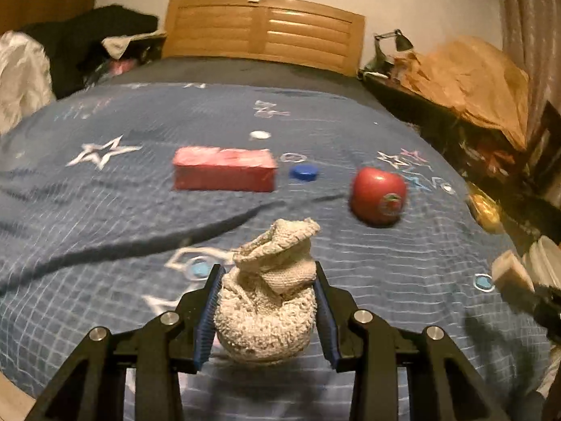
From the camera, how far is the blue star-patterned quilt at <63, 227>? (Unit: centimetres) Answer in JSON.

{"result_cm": 21.7}

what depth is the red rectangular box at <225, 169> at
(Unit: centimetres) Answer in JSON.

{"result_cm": 31.0}

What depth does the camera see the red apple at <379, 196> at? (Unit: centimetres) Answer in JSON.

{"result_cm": 28.8}

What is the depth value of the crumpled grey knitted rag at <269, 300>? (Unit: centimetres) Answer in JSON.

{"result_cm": 10.3}

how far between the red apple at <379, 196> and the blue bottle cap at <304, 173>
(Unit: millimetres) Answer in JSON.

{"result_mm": 121}

